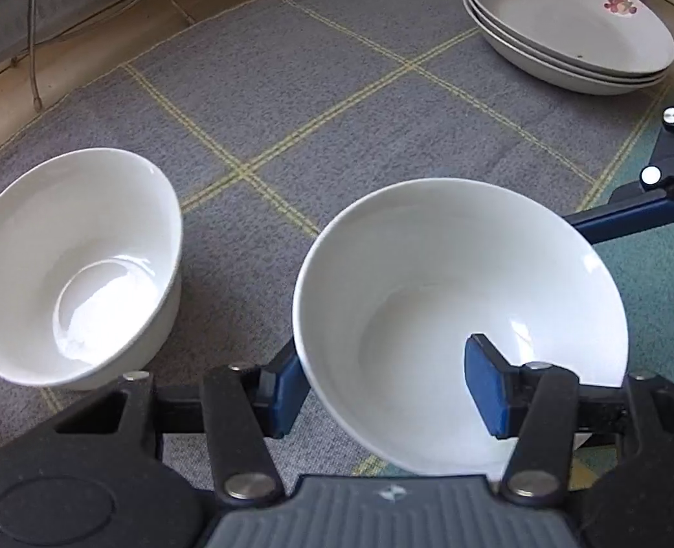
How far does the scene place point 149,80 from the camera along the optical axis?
311mm

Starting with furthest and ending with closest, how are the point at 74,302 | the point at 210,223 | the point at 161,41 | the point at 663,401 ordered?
the point at 161,41 → the point at 210,223 → the point at 74,302 → the point at 663,401

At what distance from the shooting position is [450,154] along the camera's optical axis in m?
0.276

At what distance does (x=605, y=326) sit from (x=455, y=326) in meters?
0.056

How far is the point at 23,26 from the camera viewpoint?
0.259 meters

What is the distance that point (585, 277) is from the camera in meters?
0.151

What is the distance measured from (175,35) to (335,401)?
0.333m

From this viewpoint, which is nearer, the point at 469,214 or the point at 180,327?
the point at 469,214

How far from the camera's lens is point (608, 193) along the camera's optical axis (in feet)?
0.862

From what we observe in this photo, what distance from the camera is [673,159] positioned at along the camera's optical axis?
0.451ft

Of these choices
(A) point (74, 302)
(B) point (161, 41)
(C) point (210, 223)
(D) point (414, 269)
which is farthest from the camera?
(B) point (161, 41)

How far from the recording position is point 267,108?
295 millimetres

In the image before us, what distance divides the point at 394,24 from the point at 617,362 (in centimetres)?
32.2

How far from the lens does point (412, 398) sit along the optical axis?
6.45 inches

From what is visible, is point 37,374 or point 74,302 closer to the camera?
point 37,374

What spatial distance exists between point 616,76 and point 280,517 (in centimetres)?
33.0

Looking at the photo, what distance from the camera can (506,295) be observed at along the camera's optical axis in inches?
6.83

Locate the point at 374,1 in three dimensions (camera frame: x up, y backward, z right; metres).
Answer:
(0.236, -0.371, 0.028)

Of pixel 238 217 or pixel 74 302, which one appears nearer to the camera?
pixel 74 302

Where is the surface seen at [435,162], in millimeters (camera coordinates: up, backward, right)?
(65, -272, 57)

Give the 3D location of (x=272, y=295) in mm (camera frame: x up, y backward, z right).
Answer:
(-10, -226, -30)

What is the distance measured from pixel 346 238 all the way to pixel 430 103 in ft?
0.594

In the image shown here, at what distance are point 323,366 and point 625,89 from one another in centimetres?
29.2
